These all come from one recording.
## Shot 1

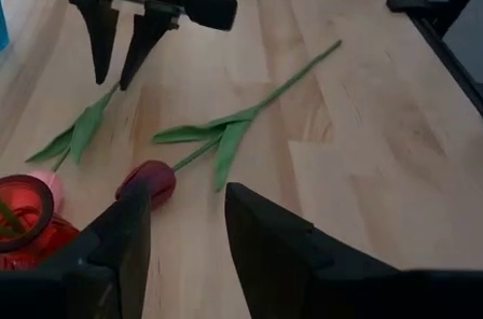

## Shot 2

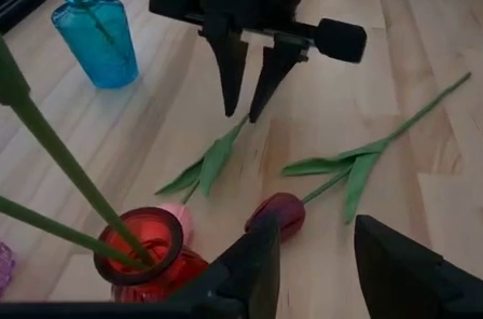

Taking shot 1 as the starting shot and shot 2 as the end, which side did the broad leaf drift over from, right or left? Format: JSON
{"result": "left"}
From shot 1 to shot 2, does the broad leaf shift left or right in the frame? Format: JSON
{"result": "right"}
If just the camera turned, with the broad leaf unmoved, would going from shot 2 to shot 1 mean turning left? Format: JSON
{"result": "no"}
